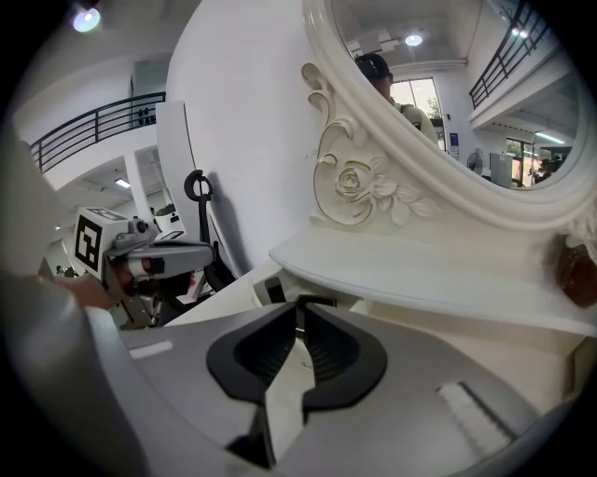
[request] what's the gap in depth from the surface at <402, 131> to the surface at <325, 240>
[reply] Roughly 12.5 centimeters farther from the camera.
[request] Give me the range from the camera to the surface at <361, 277>.
[reply] Depth: 15.7 centimeters.
[request] I want to know how far the surface at <350, 156> is from the camera.
[reply] That's 20.4 centimeters.
[request] Range to the surface at <380, 206>?
[reply] Somewhere near 20.9 centimeters.
